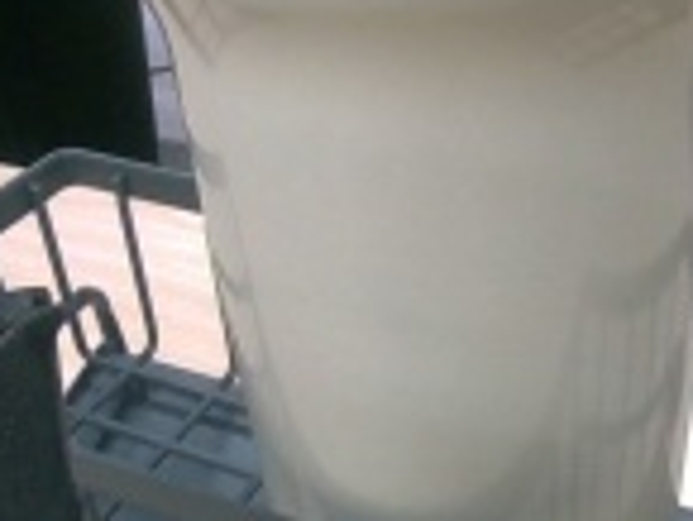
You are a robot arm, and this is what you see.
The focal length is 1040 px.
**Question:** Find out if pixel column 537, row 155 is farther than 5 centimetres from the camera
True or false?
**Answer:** true

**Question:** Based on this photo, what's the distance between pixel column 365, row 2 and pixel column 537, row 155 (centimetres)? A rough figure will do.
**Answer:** The distance of pixel column 365, row 2 from pixel column 537, row 155 is about 3 centimetres.

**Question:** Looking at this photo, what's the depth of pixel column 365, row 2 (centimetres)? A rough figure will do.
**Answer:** Measured from the camera, pixel column 365, row 2 is 11 centimetres away.

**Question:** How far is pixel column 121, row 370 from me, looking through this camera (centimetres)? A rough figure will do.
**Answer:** Pixel column 121, row 370 appears at a camera distance of 29 centimetres.

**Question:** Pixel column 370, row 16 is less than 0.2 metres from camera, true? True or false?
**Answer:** true

